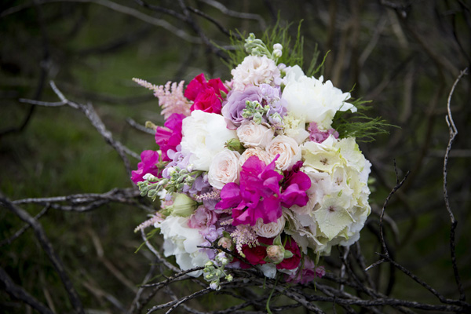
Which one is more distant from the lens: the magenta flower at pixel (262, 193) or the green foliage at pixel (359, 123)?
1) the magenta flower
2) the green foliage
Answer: 2
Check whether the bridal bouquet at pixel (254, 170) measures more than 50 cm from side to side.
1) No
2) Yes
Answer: 1
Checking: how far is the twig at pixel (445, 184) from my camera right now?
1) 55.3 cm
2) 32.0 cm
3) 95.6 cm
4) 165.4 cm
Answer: 1
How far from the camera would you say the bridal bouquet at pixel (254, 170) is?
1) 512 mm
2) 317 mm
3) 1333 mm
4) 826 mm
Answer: 1
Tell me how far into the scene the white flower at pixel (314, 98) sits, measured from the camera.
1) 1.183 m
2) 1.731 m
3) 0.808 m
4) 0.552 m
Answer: 4
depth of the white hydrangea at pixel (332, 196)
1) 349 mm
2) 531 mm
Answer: 2
